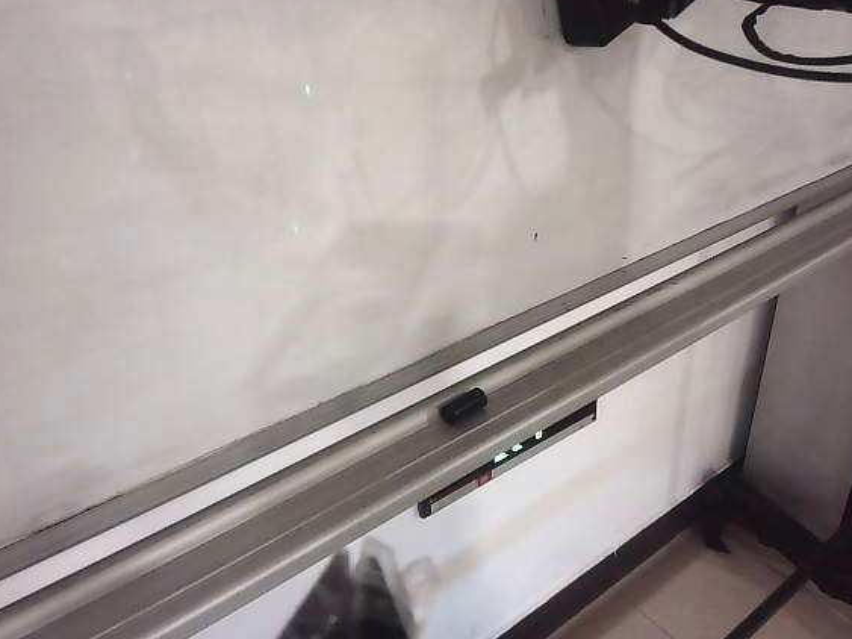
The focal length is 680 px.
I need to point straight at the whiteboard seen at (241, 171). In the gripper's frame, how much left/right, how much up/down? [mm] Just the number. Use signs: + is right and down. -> (-81, 30)
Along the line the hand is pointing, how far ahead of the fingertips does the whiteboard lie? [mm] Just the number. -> 265
